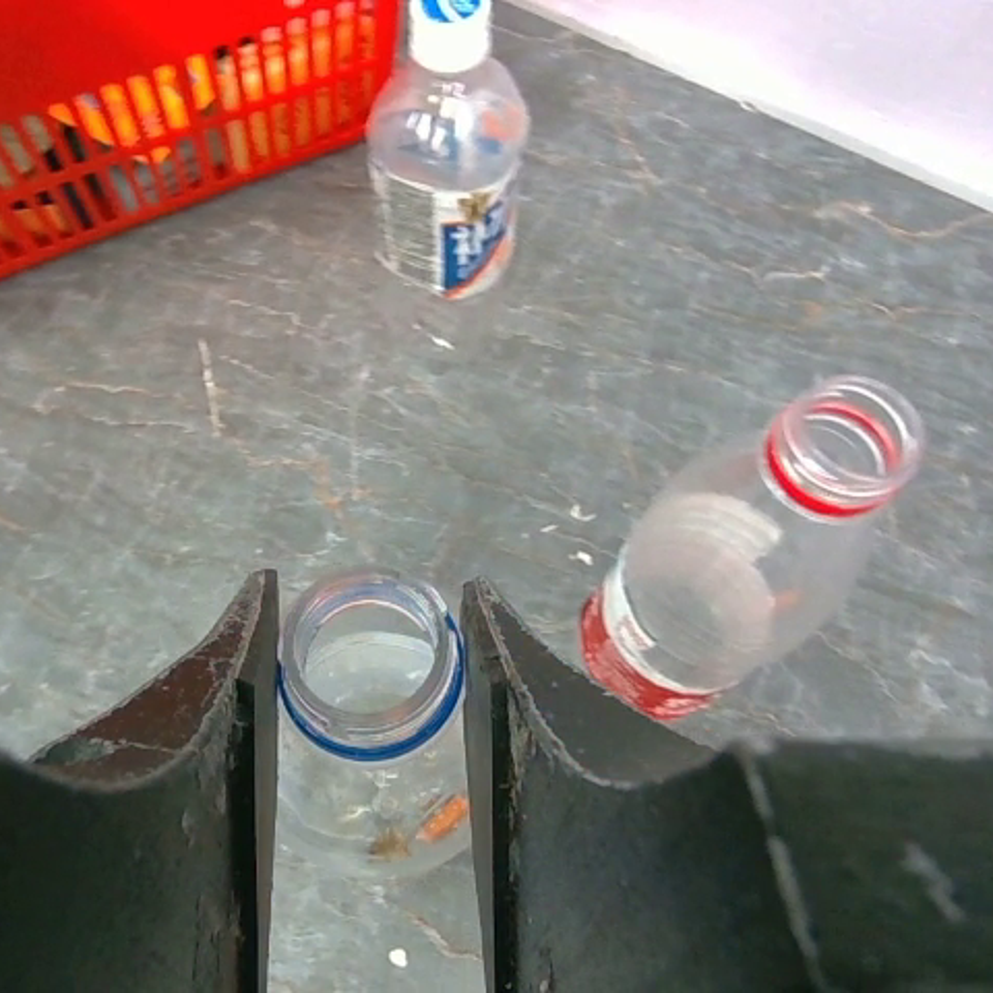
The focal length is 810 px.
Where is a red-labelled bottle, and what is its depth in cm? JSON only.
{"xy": [747, 553], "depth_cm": 22.1}
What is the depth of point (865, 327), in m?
0.468
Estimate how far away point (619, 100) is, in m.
0.558
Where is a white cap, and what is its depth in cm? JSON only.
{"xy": [458, 32], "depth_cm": 30.3}
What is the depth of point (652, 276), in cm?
49.1
